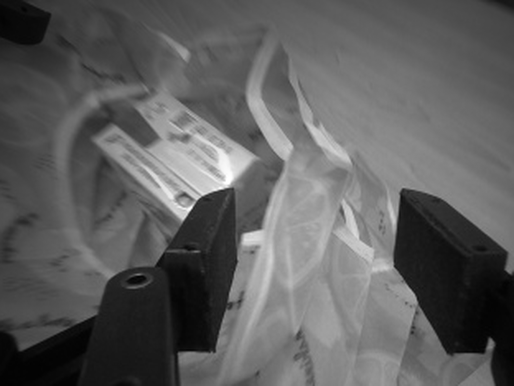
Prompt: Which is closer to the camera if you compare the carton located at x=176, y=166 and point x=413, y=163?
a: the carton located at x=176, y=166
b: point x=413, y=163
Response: a

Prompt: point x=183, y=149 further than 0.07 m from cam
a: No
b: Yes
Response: b

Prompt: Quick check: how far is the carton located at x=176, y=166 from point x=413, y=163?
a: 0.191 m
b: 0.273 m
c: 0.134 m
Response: a

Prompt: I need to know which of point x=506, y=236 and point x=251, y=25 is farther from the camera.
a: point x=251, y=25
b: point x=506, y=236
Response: a

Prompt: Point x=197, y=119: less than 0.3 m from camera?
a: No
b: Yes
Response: b

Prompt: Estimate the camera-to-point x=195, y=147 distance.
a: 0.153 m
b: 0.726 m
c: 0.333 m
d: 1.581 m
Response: a

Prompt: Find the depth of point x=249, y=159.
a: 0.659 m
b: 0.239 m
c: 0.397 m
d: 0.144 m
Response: d

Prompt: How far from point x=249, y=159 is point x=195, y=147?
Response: 0.025 m

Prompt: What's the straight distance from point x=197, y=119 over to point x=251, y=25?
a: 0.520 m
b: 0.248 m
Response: b

